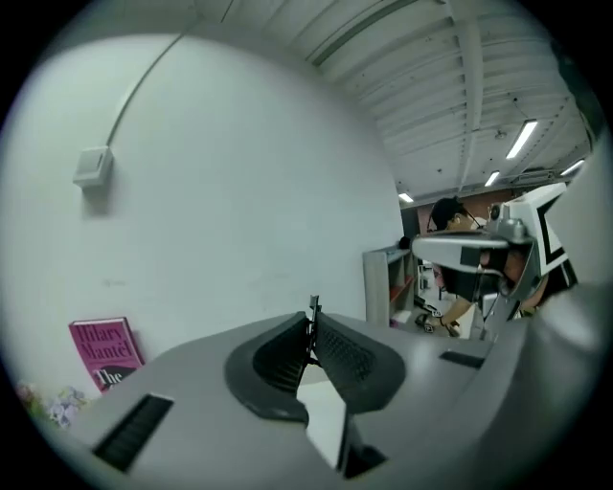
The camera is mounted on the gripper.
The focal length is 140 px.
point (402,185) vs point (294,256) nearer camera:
Point (294,256)
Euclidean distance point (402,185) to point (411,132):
218.5 cm
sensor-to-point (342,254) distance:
63.6 cm
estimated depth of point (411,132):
148.8 cm
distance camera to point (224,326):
31.2 cm
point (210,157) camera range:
31.6 cm
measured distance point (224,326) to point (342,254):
52.0 cm
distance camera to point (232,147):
35.6 cm
